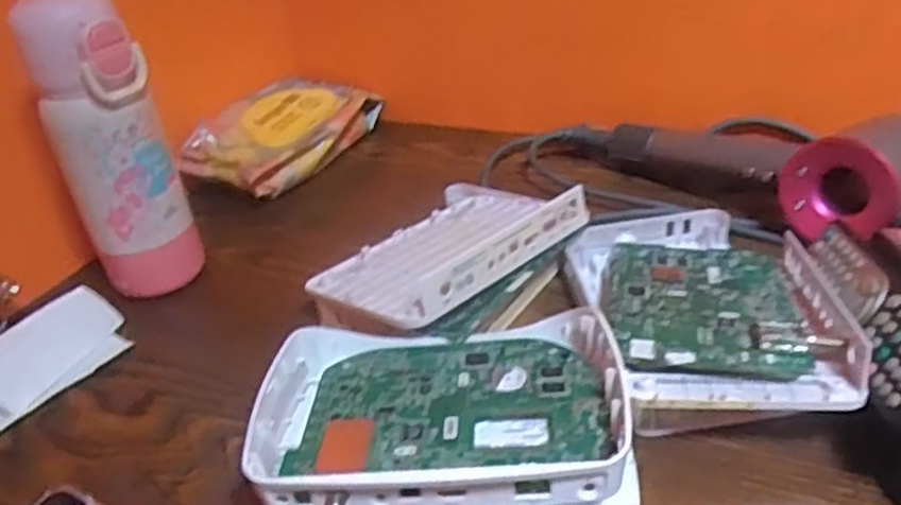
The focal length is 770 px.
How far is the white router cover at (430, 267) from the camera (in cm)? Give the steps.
Endpoints: (354, 330), (581, 185)
Actual span ~ 18.4 cm
Apparent span = sqrt((581 - 354)**2 + (330 - 185)**2) = 269 px
Distance from the camera = focal length * actual span / apparent span = 770 * 18.4 / 269 = 52.7 cm
